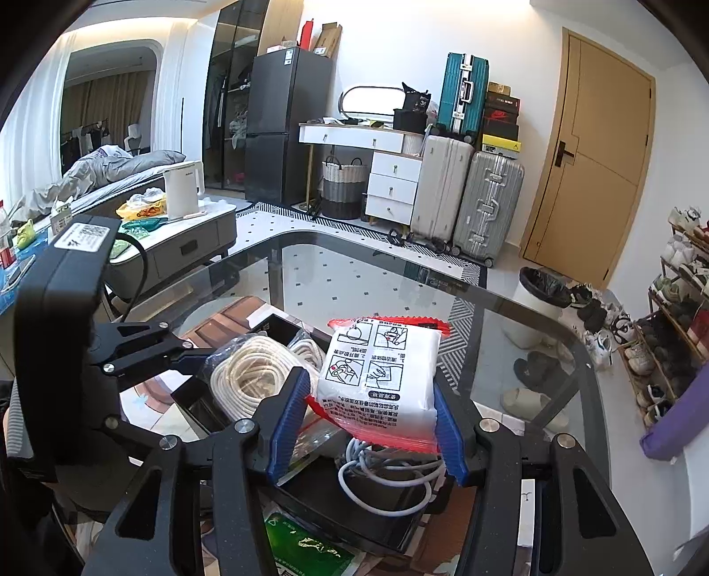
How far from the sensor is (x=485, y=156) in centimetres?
137.5

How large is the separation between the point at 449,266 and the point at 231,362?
1581 millimetres

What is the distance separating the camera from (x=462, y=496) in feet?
0.603

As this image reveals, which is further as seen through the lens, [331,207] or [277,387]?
[331,207]

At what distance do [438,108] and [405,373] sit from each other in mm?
2020

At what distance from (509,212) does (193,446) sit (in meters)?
1.804

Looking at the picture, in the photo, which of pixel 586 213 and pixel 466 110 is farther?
pixel 586 213

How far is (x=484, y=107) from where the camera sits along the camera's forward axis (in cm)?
129.3

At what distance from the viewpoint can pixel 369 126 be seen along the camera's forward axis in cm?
157.5

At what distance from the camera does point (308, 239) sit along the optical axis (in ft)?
1.983

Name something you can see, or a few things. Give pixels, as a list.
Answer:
- green packet (305, 545)

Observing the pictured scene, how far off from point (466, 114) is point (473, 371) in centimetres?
168.9

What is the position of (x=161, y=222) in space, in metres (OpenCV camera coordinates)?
(-0.837, -0.341, 0.826)

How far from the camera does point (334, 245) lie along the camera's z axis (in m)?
0.592

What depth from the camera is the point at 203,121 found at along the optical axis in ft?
6.625

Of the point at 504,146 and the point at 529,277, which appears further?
the point at 504,146

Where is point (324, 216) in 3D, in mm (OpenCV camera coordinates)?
(-349, -720, 2066)

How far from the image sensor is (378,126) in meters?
1.578
